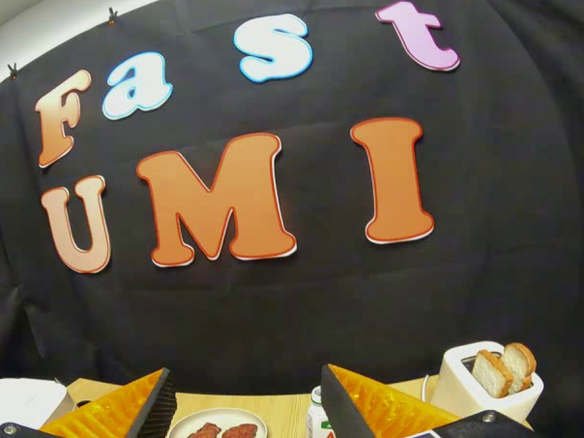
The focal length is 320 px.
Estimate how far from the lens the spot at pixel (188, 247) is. About 69.7 cm.
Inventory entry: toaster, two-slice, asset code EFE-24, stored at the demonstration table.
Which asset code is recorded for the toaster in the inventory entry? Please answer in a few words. Asset code EFE-24
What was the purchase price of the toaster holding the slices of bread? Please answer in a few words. The photo cannot show that.
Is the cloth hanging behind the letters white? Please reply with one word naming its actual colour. Black
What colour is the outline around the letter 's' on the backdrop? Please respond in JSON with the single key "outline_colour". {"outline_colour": "blue"}
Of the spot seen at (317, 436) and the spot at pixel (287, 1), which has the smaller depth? The spot seen at (317, 436).
